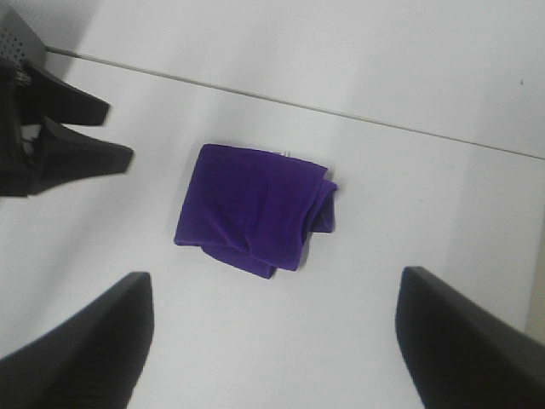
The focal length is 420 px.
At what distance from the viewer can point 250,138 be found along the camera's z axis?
55.8cm

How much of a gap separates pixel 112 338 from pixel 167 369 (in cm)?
42.8

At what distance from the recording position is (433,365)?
0.326ft

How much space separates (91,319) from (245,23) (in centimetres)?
59.2

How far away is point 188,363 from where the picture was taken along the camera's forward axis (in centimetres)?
47.7

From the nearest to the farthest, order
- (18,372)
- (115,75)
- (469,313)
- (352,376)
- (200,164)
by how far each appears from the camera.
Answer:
(18,372), (469,313), (352,376), (200,164), (115,75)

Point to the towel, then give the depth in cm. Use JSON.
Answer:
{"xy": [256, 209], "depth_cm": 49.5}

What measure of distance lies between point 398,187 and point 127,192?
342 mm

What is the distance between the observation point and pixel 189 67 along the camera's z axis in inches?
23.87

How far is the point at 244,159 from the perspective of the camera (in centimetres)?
52.3

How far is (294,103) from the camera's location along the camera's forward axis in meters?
0.566

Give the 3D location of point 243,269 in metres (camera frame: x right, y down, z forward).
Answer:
(-0.034, 0.093, 0.497)

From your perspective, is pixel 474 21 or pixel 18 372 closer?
pixel 18 372

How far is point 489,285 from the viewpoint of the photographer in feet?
1.519

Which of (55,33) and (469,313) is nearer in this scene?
(469,313)

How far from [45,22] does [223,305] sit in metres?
0.523

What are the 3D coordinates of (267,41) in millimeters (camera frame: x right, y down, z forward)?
(-7, -209, 603)

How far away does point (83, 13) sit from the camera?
2.182 ft
